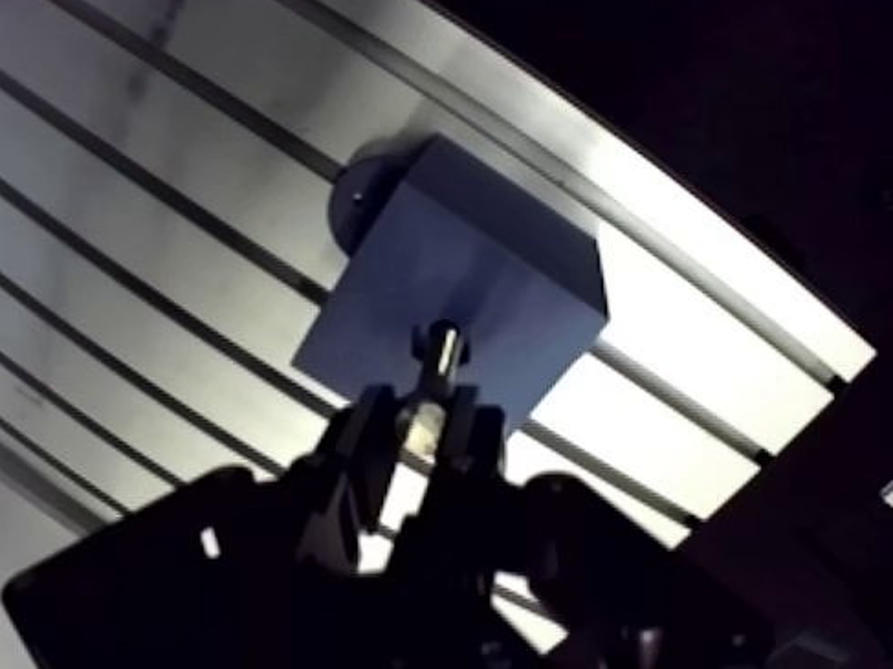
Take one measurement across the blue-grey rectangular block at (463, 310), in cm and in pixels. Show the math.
Actual size ≈ 7.3 cm
Edge pixels: (359, 245), (562, 373)
Size in the image = √((562 − 359)² + (373 − 245)²) = 240 px
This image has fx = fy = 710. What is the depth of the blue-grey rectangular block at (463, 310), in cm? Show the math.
Depth = focal length × actual size / size in the image = 710 × 7.3 / 240 = 21.6 cm
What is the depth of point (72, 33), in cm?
22.6
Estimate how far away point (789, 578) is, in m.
1.69
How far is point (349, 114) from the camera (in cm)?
24.8
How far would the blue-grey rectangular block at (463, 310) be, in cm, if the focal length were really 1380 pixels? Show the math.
Depth = focal length × actual size / size in the image = 1380 × 7.3 / 240 = 42.0 cm
